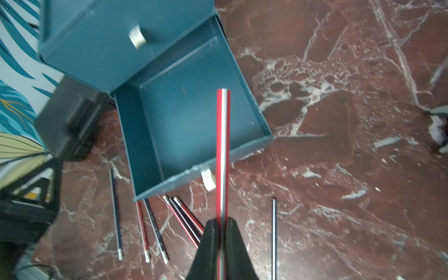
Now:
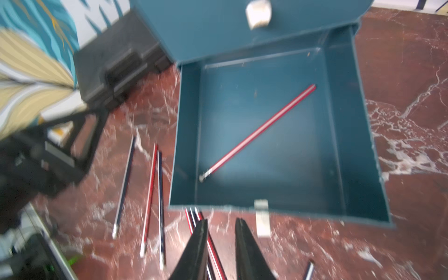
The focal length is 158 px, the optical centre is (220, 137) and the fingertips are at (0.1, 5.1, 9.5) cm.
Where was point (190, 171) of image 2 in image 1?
[152, 169]
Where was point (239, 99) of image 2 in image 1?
[176, 99]
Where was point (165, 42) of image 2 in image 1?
[86, 81]
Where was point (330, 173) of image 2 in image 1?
[251, 123]
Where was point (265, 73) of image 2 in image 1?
[187, 71]
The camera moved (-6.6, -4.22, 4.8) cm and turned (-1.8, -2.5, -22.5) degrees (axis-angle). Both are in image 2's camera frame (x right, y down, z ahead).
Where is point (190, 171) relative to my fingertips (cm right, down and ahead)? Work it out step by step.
Match in image 1: (152, 169)
Lens distortion: small
With the camera's turn undone = (152, 169) rotated by (1.8, 2.5, 22.5) degrees = (154, 137)
Parallax in x = 154 - 190 = -36 px
Pixels from centre = 154 - 220 = -66 px
Depth = (focal length * move right - pixels from centre * move ahead) / parallax = (158 * (-6.6) - (-66) * 4.8) / (-36) = (-1042.8 - (-316.8)) / (-36) = -726 / (-36) = 20.2 cm
Right of the camera ≈ -3.7 cm
Down from the camera ≈ 4.0 cm
From the fingertips = (right, down, depth) - fingertips = (-3.7, 4.0, 20.2) - (0.1, 5.1, 9.5) = (-3.8, -1.1, 10.7) cm
Between the fingers? no
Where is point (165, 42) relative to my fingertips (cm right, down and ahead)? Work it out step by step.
Match in image 1: (86, 81)
Lens distortion: small
With the camera's turn undone = (86, 81) rotated by (1.8, 2.5, 22.5) degrees = (127, 32)
Parallax in x = 127 - 165 = -38 px
Pixels from centre = 127 - 220 = -93 px
Depth = (focal length * move right - pixels from centre * move ahead) / parallax = (158 * (-6.6) - (-93) * 4.8) / (-38) = (-1042.8 - (-446.4)) / (-38) = -596.4 / (-38) = 15.7 cm
Right of the camera ≈ -5.4 cm
Down from the camera ≈ -8.9 cm
From the fingertips = (right, down, depth) - fingertips = (-5.4, -8.9, 15.7) - (0.1, 5.1, 9.5) = (-5.5, -14.0, 6.2) cm
Between the fingers? no
